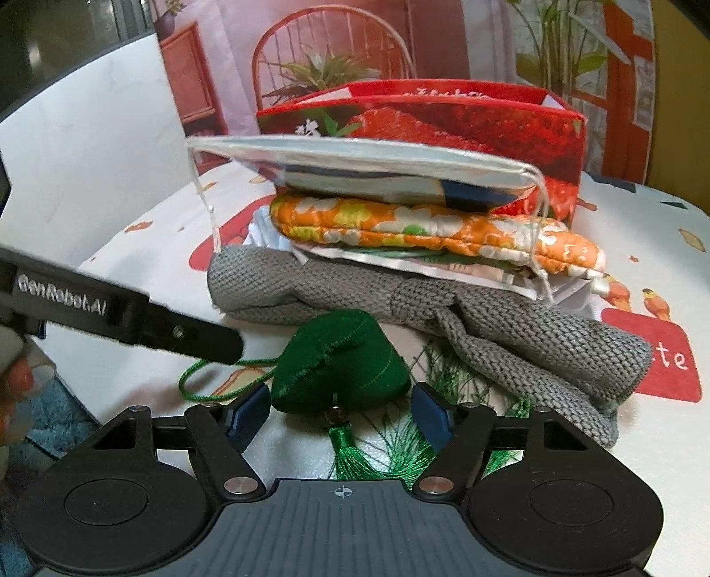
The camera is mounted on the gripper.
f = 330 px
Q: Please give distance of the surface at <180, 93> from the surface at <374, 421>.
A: Approximately 1.064m.
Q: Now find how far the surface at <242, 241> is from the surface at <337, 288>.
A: Approximately 0.194m.
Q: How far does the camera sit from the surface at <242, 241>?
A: Approximately 0.356m.
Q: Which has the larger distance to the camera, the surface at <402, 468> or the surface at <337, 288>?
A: The surface at <337, 288>.
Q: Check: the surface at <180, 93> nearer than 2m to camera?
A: Yes.
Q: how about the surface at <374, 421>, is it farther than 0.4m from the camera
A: No.
